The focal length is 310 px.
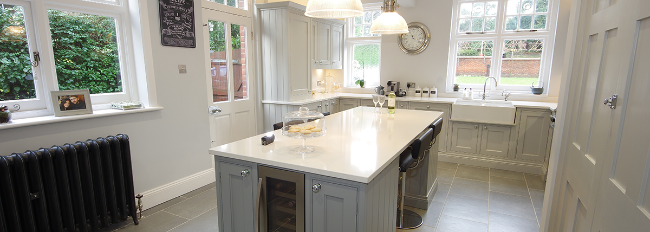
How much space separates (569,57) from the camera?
1.67 metres

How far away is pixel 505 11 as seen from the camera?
456cm

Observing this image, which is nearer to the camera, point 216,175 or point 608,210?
point 608,210

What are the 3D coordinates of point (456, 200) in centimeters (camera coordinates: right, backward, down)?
(136, -320, 87)

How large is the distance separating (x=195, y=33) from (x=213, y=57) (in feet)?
1.69

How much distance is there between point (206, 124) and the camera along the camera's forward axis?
3479 millimetres

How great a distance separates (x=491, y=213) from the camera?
2928mm

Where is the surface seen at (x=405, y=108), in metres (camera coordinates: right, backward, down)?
(1.25, -4.80, -0.12)

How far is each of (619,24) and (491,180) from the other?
307 centimetres

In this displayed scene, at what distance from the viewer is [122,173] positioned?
254 cm

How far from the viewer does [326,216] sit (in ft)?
5.17

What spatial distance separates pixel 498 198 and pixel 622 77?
253cm

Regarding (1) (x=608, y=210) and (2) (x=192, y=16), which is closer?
(1) (x=608, y=210)

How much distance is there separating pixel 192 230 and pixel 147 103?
1.25m

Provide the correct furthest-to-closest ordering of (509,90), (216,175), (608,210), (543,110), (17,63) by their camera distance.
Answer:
(509,90), (543,110), (17,63), (216,175), (608,210)

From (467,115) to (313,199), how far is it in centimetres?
345

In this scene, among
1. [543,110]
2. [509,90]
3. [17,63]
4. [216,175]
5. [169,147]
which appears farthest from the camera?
[509,90]

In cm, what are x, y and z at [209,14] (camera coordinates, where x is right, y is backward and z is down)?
(-132, -354, -116)

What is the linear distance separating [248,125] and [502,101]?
11.8ft

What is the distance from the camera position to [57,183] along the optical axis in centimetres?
219

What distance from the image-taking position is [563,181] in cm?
174

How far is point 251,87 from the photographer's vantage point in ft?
14.2
